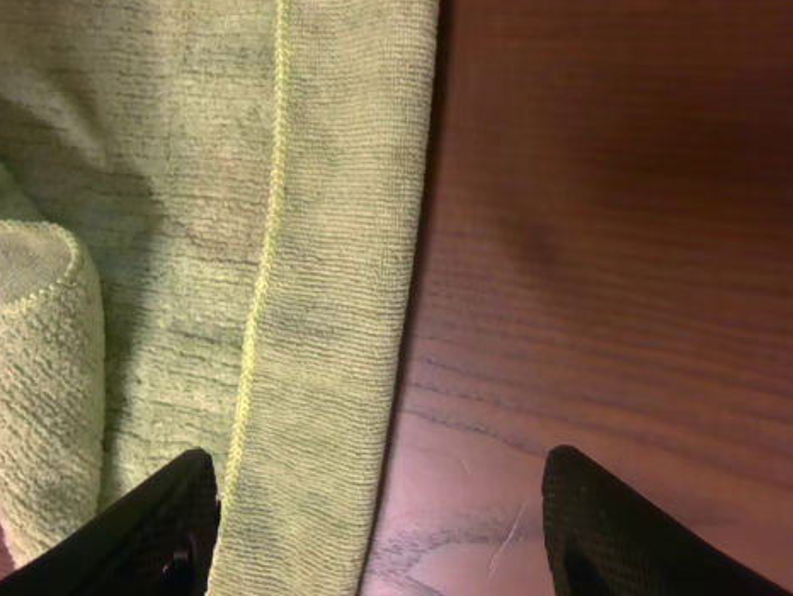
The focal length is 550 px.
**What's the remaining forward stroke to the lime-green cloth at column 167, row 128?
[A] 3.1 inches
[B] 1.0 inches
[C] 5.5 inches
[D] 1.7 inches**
[C]

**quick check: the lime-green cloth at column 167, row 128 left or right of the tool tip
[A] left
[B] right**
[A]

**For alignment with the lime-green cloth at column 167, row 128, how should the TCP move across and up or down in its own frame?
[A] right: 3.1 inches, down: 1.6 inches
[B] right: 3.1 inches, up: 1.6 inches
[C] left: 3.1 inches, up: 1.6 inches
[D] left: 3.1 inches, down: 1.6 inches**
[C]

